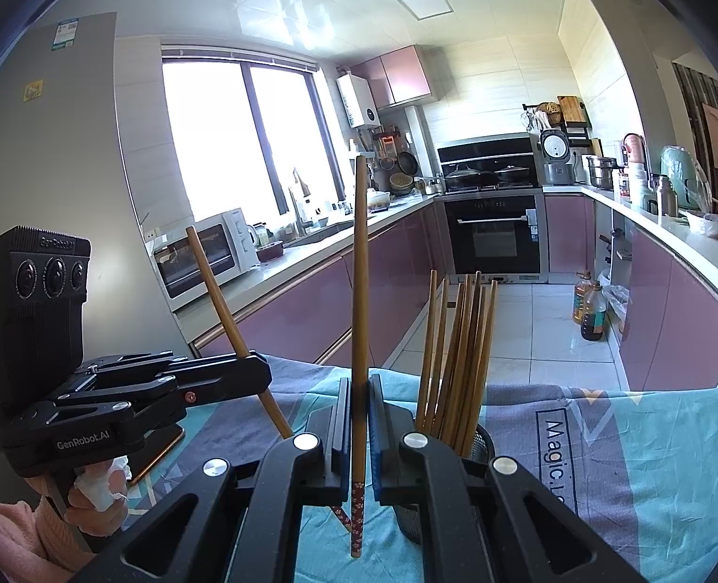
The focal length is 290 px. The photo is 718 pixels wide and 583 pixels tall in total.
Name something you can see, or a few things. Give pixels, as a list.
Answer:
- dark mesh holder (481, 453)

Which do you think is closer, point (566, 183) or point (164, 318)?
point (164, 318)

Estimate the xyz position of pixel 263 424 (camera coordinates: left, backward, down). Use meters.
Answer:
(0.131, -0.351, 0.180)

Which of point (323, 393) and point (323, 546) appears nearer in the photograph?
point (323, 546)

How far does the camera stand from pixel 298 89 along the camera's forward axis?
6.017 ft

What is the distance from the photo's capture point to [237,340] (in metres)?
0.122

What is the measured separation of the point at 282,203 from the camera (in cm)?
172.1

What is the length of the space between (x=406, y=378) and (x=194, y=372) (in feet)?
0.994

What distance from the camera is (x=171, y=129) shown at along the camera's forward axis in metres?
0.978

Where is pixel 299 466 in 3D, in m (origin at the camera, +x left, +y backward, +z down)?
(0.015, -0.063, 0.044)

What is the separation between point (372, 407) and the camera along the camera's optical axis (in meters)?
0.090

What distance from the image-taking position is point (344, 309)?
1183 millimetres

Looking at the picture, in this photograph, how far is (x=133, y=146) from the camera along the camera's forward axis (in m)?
0.828

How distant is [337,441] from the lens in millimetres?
73

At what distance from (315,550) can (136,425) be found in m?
0.214

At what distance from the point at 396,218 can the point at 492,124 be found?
4.861 feet

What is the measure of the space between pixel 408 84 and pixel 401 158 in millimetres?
714

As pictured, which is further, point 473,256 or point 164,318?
point 473,256
